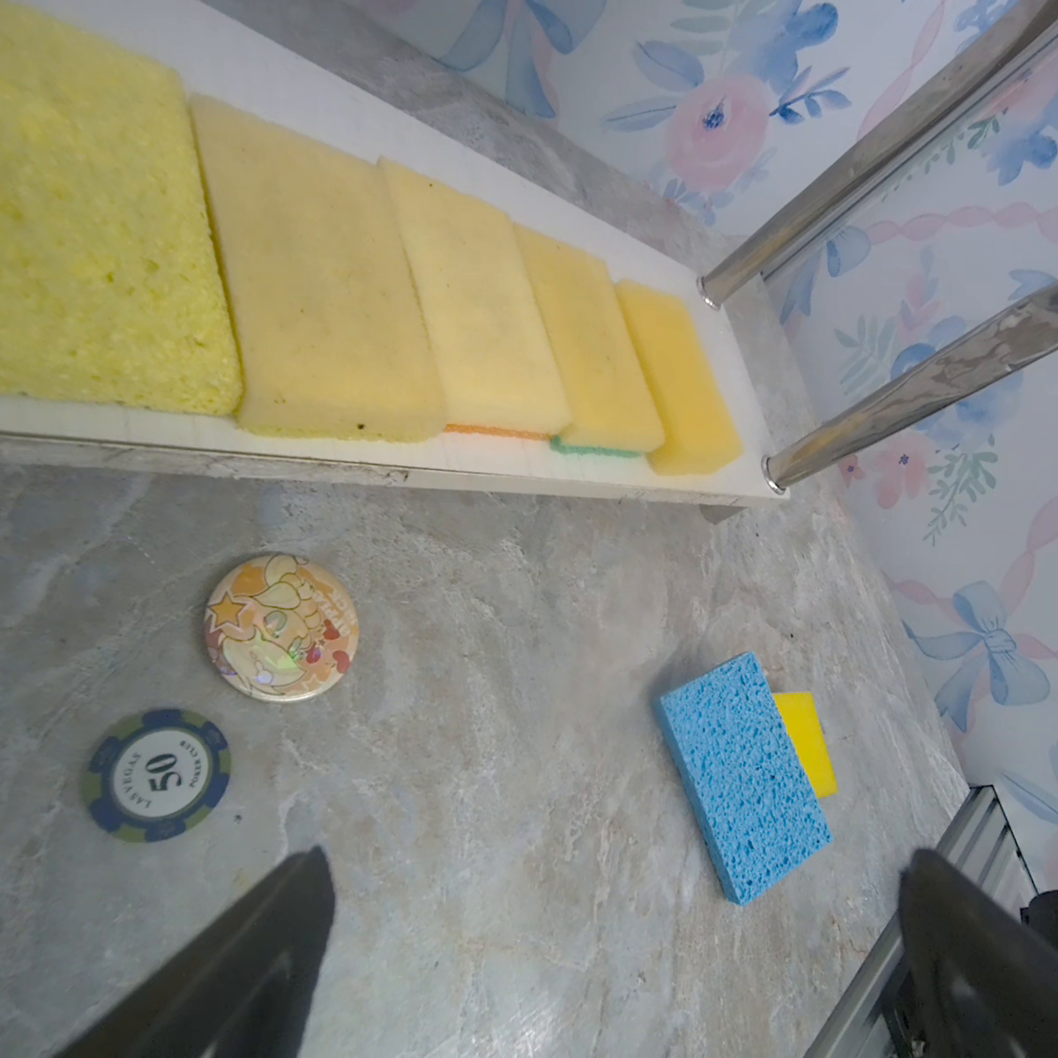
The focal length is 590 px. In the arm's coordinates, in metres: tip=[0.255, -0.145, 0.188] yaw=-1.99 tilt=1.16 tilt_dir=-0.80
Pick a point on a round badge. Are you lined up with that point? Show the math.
Round badge: at (278, 611)
Spot straight below the gripper: (274, 917)
Offset right in the image ≈ -0.028 m
Offset up in the image ≈ 0.099 m
Image right, in the arm's axes = (cos(yaw), sin(yaw)) = (cos(-1.99), sin(-1.99)) = (-0.407, -0.913)
Image up, in the arm's axes = (-sin(yaw), cos(yaw)) = (0.913, -0.407)
Move = offset right * image right + offset up * image up = -0.028 * (-0.407, -0.913) + 0.099 * (0.913, -0.407) = (0.102, -0.015) m
Goal = tip + move = (0.255, -0.145) + (0.102, -0.015) = (0.357, -0.160) m
Length of the move = sqrt(0.102^2 + (-0.015)^2) = 0.103 m
Lined up (within 0.02 m)? 0.103 >= 0.02, so no
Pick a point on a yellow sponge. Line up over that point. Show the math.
Yellow sponge: at (701, 438)
Spot straight below the gripper: (274, 917)
Offset right in the image ≈ 0.148 m
Offset up in the image ≈ 0.228 m
Image right, in the arm's axes = (cos(yaw), sin(yaw)) = (cos(-1.99), sin(-1.99)) = (-0.407, -0.913)
Image up, in the arm's axes = (-sin(yaw), cos(yaw)) = (0.913, -0.407)
Move = offset right * image right + offset up * image up = 0.148 * (-0.407, -0.913) + 0.228 * (0.913, -0.407) = (0.148, -0.228) m
Goal = tip + move = (0.255, -0.145) + (0.148, -0.228) = (0.403, -0.373) m
Length of the move = sqrt(0.148^2 + (-0.228)^2) = 0.272 m
Already lined up (within 0.02 m)? 0.272 >= 0.02, so no
